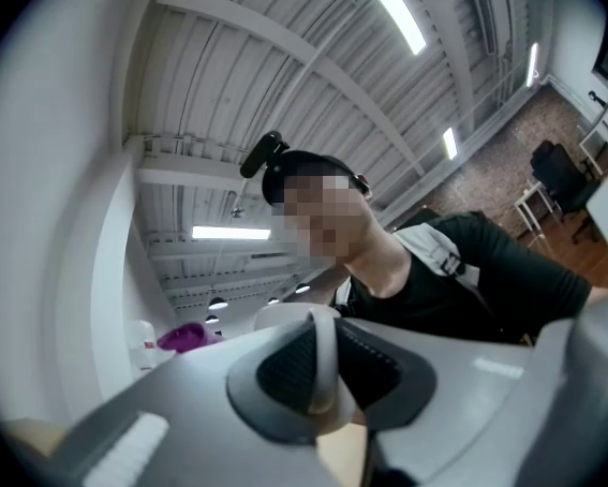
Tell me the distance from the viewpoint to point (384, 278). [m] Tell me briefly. 0.3 meters from the camera.
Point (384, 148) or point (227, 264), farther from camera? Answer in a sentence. It would be point (227, 264).
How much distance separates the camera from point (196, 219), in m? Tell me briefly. Somewhere near 2.5 meters.
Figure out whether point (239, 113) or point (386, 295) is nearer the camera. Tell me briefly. Point (386, 295), by the look of it.
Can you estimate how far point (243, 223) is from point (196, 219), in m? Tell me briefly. Around 0.9 meters, point to point.
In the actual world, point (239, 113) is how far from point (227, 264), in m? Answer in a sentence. The distance is about 3.6 meters.
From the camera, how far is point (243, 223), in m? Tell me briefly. Roughly 3.1 meters from the viewpoint.
